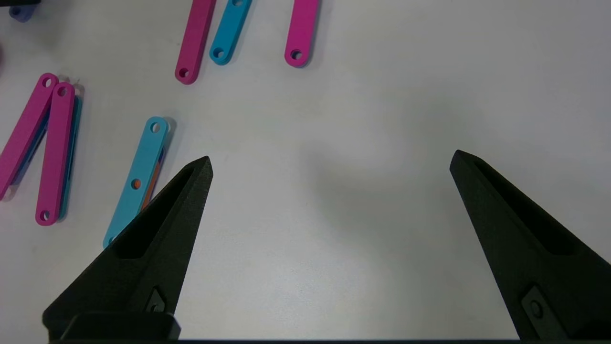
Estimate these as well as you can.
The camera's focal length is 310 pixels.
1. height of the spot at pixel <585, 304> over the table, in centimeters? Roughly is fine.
17
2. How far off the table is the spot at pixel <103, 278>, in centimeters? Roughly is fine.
18
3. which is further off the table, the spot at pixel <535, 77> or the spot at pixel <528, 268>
spot at pixel <528, 268>
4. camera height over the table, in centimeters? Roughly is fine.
24
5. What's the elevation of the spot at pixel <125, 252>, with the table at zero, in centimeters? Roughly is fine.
17
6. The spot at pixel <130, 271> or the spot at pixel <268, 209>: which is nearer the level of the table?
spot at pixel <268, 209>
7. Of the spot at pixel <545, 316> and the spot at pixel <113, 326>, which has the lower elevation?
spot at pixel <545, 316>
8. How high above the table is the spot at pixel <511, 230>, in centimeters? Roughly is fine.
15
